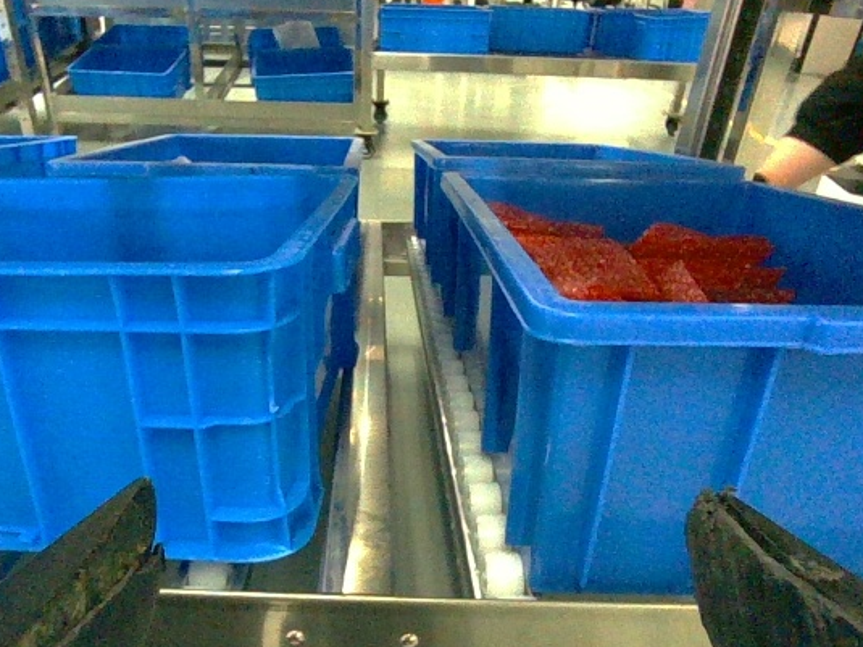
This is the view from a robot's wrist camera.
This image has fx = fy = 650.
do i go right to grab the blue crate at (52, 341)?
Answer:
nope
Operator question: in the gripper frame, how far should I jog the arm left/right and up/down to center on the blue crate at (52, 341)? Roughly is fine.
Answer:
left: 16 centimetres; down: 8 centimetres
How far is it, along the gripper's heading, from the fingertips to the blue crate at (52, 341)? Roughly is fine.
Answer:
18 centimetres
